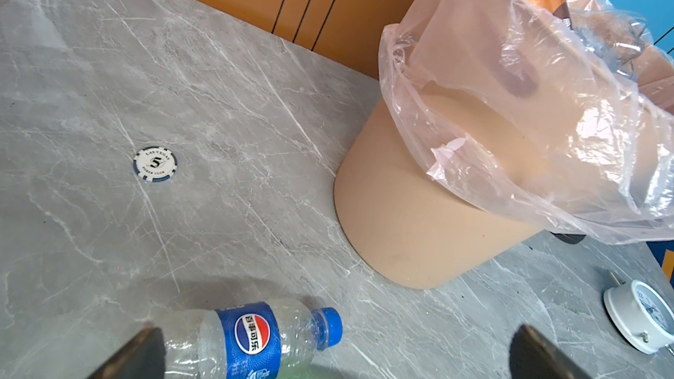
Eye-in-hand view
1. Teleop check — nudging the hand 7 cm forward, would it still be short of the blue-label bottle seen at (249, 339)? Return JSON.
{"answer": true}
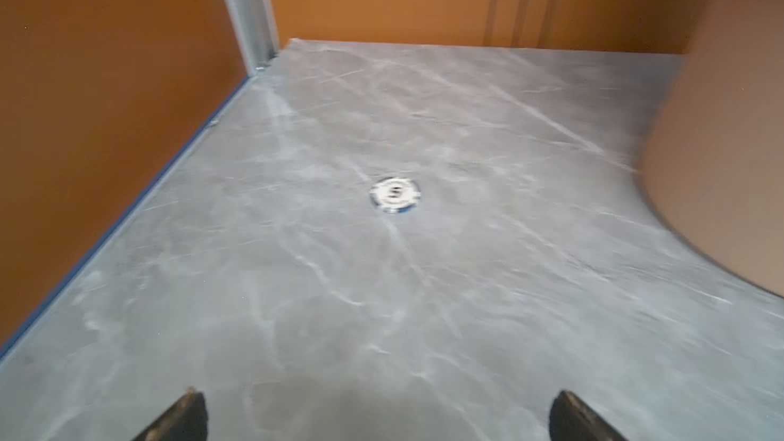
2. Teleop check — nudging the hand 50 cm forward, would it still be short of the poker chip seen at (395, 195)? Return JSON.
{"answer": false}
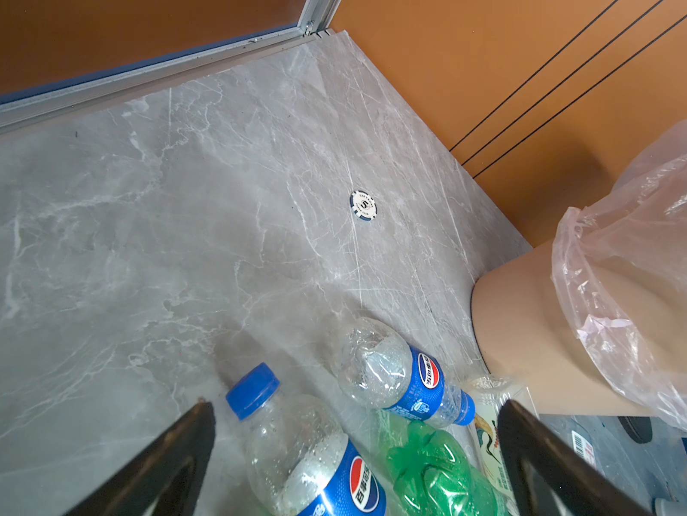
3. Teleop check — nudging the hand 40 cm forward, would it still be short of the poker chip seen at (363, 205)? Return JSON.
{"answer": false}
